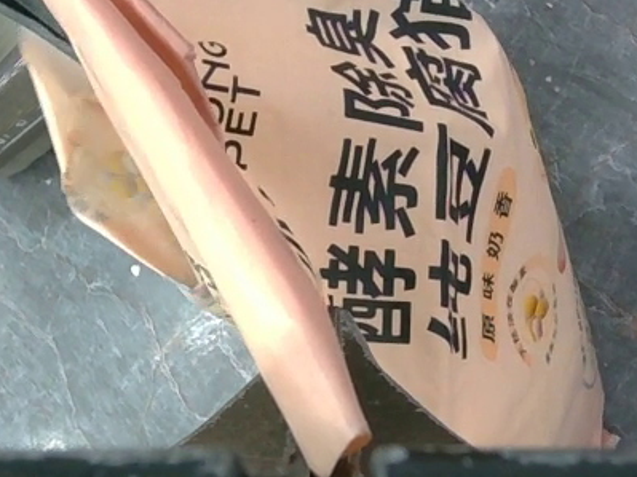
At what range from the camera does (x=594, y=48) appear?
1.164ft

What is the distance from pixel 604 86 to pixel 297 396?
0.319m

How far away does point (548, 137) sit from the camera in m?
0.356

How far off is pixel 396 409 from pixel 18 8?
0.556 feet

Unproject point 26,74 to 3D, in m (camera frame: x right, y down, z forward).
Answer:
(-0.161, -0.091, 0.383)

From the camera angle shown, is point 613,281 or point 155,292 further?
point 155,292

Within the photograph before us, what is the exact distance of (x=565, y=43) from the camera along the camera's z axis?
14.20 inches

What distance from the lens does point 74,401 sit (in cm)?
43.5

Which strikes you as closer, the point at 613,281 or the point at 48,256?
the point at 613,281

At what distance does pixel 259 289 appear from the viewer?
8.9cm

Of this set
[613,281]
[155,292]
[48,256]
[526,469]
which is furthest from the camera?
[48,256]

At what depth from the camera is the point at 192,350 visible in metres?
0.411

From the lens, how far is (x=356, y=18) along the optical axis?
0.182m

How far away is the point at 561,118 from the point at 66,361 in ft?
1.090

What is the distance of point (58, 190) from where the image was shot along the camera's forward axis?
18.42 inches

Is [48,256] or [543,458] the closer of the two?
[543,458]

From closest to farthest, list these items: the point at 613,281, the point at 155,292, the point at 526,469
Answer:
the point at 526,469 < the point at 613,281 < the point at 155,292

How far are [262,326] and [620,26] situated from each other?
0.333m

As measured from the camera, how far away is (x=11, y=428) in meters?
0.449

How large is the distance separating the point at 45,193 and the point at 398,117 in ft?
1.183

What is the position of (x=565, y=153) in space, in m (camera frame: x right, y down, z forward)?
(0.127, -0.044, 0.351)

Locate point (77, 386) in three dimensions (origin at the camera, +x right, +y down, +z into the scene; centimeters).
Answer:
(-15.2, 9.4, 43.6)

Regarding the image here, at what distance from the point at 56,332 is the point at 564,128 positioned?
0.334m
